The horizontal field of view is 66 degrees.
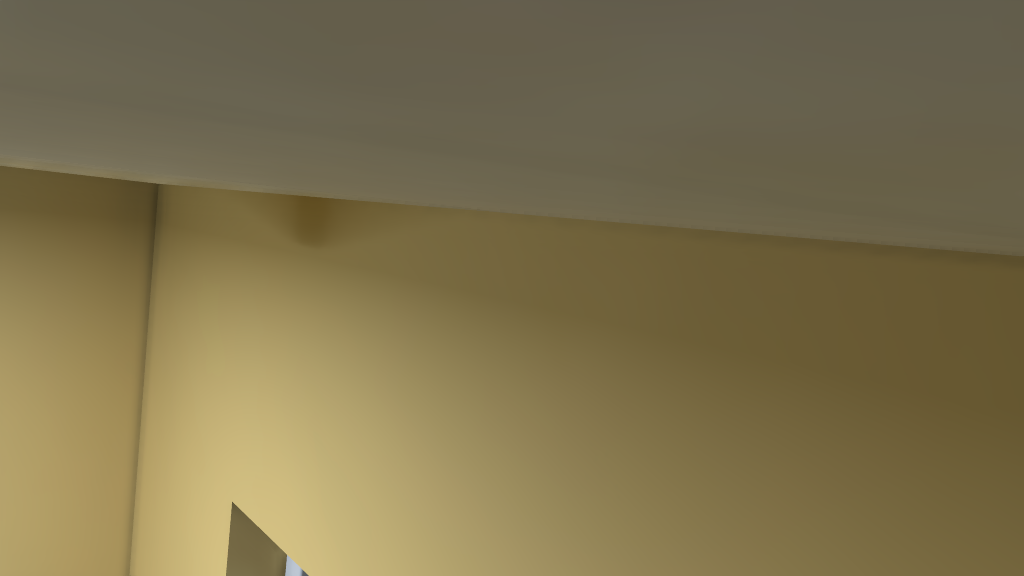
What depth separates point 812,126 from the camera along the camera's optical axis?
0.07 m

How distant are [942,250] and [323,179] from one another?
28.6 cm

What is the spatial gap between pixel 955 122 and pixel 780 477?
0.40 metres

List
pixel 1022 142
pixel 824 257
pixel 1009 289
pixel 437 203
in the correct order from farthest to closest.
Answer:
pixel 437 203, pixel 824 257, pixel 1009 289, pixel 1022 142

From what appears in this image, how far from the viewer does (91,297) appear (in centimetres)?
137.4

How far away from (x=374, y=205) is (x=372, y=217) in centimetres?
1.2

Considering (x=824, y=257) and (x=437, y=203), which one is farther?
(x=437, y=203)

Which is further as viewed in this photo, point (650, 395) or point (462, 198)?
point (650, 395)

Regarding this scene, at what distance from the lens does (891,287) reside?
1.281 feet

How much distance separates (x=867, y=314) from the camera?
1.310 feet

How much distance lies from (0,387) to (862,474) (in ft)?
4.48

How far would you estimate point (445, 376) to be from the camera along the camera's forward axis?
690mm

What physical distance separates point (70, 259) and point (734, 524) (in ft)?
4.15

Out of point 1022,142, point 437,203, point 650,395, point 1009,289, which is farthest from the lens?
point 437,203

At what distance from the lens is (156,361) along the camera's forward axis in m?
1.39

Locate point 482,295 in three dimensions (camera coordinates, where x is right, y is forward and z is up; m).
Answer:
(-0.024, 0.652, -0.006)

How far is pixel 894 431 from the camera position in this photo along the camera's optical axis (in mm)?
387

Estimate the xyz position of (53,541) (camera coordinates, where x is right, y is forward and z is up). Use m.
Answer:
(-0.801, 1.385, -0.443)

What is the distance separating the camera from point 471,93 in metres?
0.07

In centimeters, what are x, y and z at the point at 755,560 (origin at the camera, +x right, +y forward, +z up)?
(13.6, 44.4, -15.3)

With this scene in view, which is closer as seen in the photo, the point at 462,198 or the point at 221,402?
the point at 462,198

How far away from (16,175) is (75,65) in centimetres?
142.6

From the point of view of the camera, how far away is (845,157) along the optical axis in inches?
3.56
